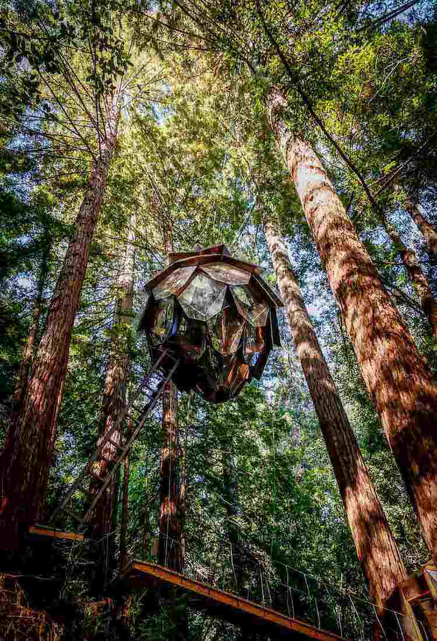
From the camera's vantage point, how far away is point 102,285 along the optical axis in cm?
884

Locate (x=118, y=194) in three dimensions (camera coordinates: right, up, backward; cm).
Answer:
(-257, 324, -860)

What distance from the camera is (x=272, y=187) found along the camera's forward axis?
849 cm

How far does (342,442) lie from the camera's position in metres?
4.66

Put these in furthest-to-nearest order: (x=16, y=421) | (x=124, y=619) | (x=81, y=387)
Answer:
(x=81, y=387)
(x=16, y=421)
(x=124, y=619)

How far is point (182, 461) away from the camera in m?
6.90

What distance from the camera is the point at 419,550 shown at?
11.9 meters

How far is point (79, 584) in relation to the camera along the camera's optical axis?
102 inches

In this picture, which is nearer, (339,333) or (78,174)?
(78,174)

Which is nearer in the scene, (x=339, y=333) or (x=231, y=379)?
(x=231, y=379)

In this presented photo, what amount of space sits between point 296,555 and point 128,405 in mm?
8088

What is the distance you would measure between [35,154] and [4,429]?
6.01 meters

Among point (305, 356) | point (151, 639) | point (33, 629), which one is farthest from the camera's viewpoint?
point (305, 356)

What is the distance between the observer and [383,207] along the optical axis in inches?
324

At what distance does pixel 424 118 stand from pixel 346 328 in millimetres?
6458

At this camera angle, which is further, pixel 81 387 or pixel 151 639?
pixel 81 387

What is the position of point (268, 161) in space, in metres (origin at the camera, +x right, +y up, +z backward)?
(1.19, 3.82, -8.02)

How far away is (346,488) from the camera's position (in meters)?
4.36

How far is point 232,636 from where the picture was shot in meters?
6.57

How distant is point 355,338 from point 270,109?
4352mm

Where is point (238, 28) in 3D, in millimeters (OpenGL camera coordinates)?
(366, 5463, -6277)

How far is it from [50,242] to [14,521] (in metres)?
5.98

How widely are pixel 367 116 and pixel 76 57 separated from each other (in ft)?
27.7
